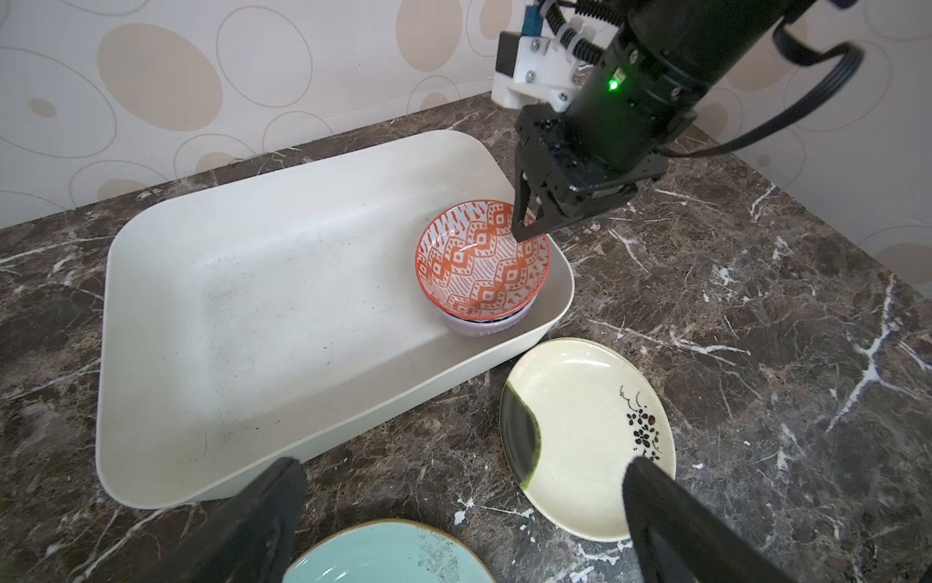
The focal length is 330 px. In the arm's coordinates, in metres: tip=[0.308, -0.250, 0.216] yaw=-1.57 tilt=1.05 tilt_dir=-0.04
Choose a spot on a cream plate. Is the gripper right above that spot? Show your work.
Cream plate: pixel (584, 418)
Where the gripper would land: (444, 507)
Error right in the image ~ 0.126 m
Error up in the image ~ 0.064 m
Image right, in the arm's axes = (cos(yaw), sin(yaw)) = (cos(-1.57), sin(-1.57)) = (0.001, -1.000)
Image up, in the arm's axes = (-sin(yaw), cos(yaw)) = (1.000, 0.001)
Move = error right * image right + error up * image up = 0.126 * (0.001, -1.000) + 0.064 * (1.000, 0.001) = (0.064, -0.126) m
Target = tip + move = (0.308, -0.250) + (0.064, -0.126) = (0.372, -0.376) m
Distance to move = sqrt(0.064**2 + (-0.126)**2) = 0.141 m
Lined up (within 0.02 m)? 0.141 >= 0.02, so no
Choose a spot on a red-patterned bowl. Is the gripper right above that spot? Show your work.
Red-patterned bowl: pixel (480, 272)
Where the gripper would land: (444, 507)
Error right in the image ~ 0.032 m
Error up in the image ~ 0.187 m
Image right, in the arm's axes = (cos(yaw), sin(yaw)) = (cos(-1.57), sin(-1.57)) = (0.001, -1.000)
Image up, in the arm's axes = (-sin(yaw), cos(yaw)) = (1.000, 0.001)
Move = error right * image right + error up * image up = 0.032 * (0.001, -1.000) + 0.187 * (1.000, 0.001) = (0.187, -0.032) m
Target = tip + move = (0.308, -0.250) + (0.187, -0.032) = (0.495, -0.282) m
Distance to move = sqrt(0.187**2 + (-0.032)**2) = 0.190 m
Lined up (within 0.02 m)? 0.190 >= 0.02, so no
